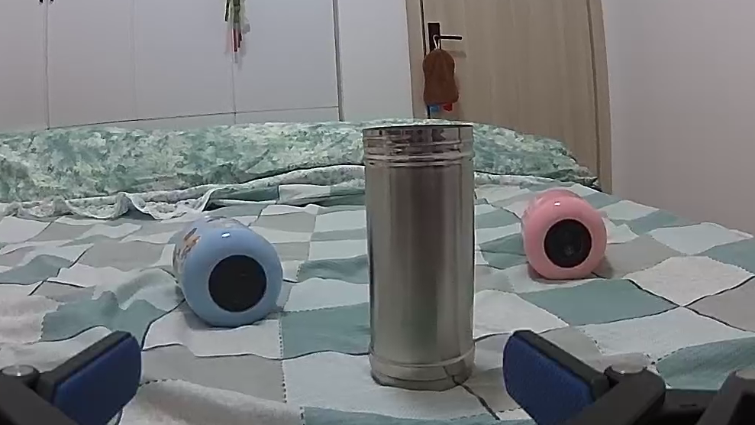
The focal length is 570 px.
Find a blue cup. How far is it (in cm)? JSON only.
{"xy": [230, 271], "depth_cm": 43.5}
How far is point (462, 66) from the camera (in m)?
2.338
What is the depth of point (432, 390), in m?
0.301
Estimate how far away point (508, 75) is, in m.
2.346
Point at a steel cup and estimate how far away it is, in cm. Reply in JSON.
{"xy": [421, 255], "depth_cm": 30.0}
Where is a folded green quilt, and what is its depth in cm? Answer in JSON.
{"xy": [172, 160], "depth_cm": 122.5}
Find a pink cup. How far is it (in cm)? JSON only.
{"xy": [563, 244], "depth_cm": 49.4}
